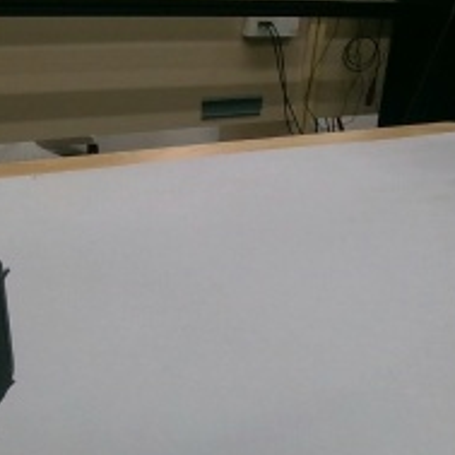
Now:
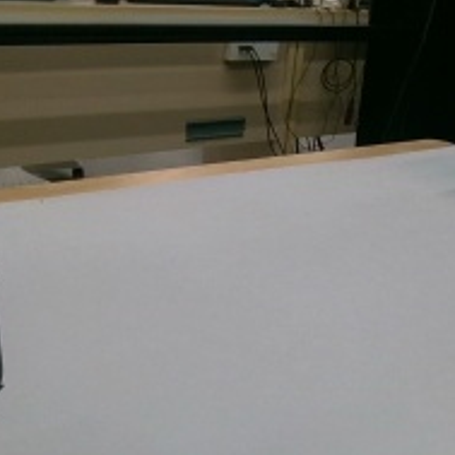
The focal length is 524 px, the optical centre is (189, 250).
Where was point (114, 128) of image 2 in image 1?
[128, 104]
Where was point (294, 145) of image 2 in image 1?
[313, 125]
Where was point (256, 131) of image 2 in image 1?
[273, 109]
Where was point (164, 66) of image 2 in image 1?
[181, 40]
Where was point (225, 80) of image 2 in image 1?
[243, 57]
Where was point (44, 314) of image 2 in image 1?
[24, 297]
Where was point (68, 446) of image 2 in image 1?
[31, 443]
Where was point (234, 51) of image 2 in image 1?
[253, 27]
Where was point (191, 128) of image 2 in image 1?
[207, 106]
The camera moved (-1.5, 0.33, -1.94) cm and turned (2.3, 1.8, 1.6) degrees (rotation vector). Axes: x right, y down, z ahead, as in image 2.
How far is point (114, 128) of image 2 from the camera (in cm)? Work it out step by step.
In image 1: (128, 104)
Lens distortion: small
Corrected for the turn = (128, 104) rotated by (-2.3, -1.8, -1.6) degrees = (108, 128)
Disparity in x = 108 - 114 = -6 px, too small to triangulate
Depth: about 155.8 cm
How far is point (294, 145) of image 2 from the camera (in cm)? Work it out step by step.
In image 1: (313, 125)
Lens distortion: small
Corrected for the turn = (313, 125) rotated by (-2.3, -1.8, -1.6) degrees = (292, 145)
Disparity in x = 292 - 294 = -2 px, too small to triangulate
Depth: about 184.7 cm
